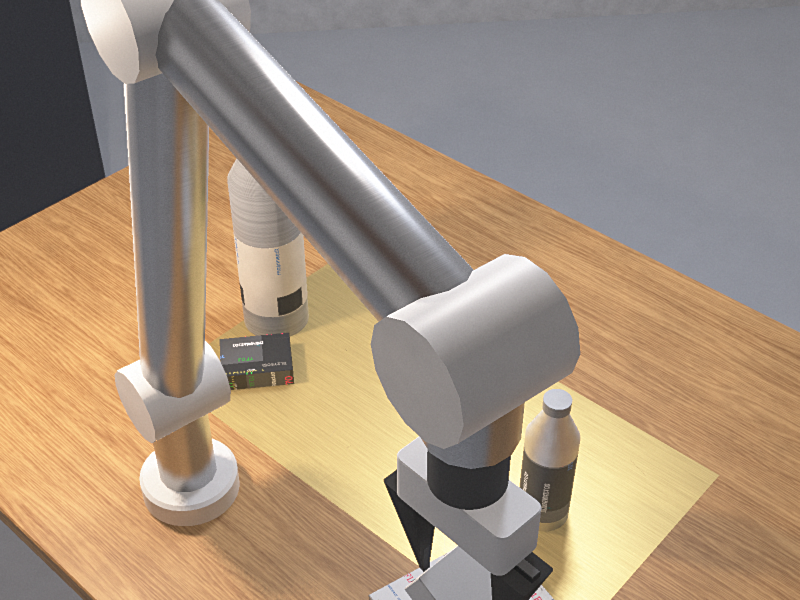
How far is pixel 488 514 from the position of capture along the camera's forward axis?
28.68 inches

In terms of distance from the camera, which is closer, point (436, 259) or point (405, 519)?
point (436, 259)

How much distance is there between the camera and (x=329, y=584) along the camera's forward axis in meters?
1.217

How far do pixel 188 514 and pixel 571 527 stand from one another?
0.429 meters

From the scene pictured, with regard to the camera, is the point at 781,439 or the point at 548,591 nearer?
the point at 548,591

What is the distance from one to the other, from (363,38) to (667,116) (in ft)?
3.394

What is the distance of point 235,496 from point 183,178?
50.1 cm

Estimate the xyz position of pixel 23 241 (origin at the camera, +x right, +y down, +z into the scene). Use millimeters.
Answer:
(-555, -86, 1665)

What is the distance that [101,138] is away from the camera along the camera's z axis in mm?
3273

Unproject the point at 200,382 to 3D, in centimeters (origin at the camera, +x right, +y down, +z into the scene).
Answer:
(-20.7, 8.6, 117.4)

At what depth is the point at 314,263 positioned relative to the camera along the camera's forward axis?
162.8 cm

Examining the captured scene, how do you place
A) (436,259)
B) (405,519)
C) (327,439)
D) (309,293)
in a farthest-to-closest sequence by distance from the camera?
1. (309,293)
2. (327,439)
3. (405,519)
4. (436,259)

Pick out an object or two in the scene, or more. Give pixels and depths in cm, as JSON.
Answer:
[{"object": "bottle", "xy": [267, 259], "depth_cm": 141.6}]

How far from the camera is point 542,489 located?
4.017 ft

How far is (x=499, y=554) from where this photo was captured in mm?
724

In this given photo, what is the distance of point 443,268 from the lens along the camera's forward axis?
0.665m

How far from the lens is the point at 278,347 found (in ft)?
4.780

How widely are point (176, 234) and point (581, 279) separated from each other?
2.556 ft
